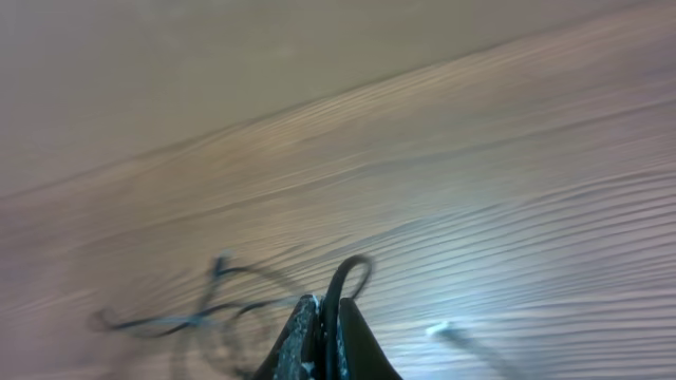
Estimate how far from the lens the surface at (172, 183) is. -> 0.623 m
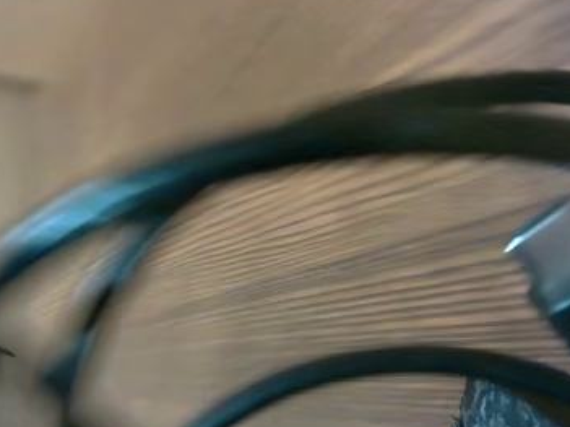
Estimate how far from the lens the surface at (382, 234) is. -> 0.226 m
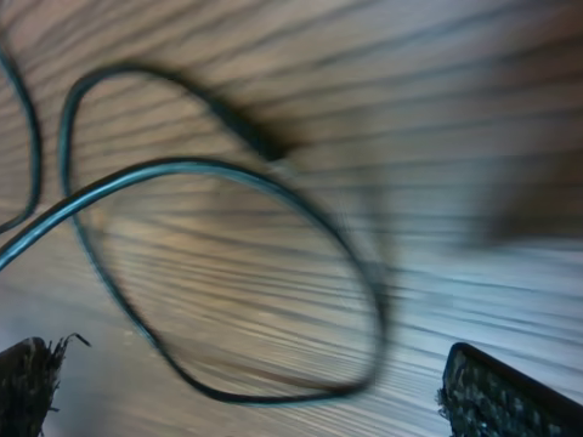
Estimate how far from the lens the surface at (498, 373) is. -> 0.079 m
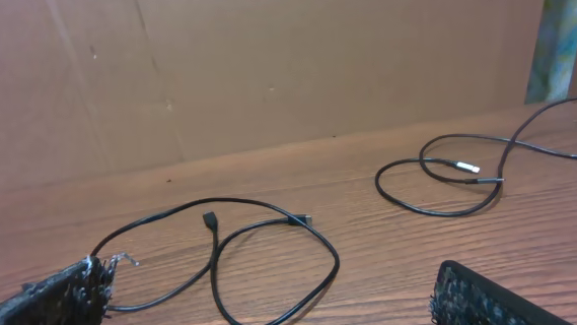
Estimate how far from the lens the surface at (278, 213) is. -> 0.441 m
